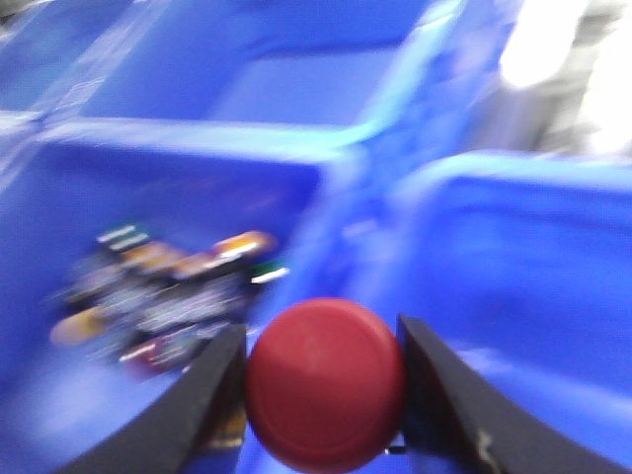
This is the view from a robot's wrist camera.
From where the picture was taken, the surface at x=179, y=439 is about 7.0 centimeters away.
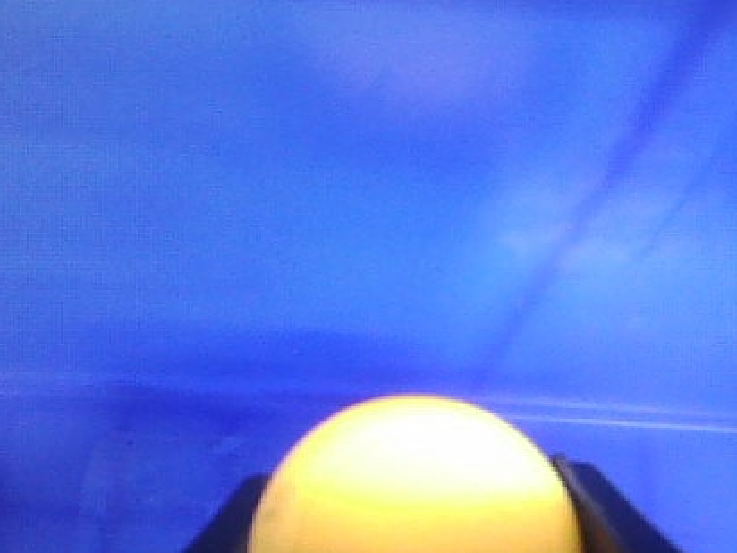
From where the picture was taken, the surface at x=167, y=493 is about 17.1 centimeters away.
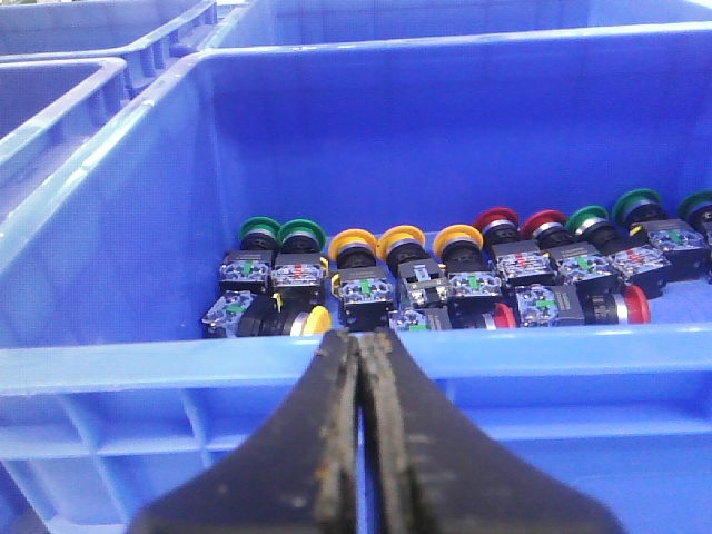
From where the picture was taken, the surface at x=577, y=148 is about 42.7 centimeters away.
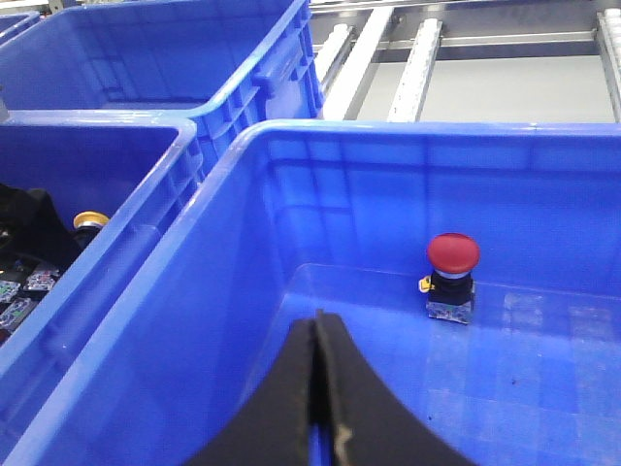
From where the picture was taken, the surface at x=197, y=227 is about 29.7 centimeters away.
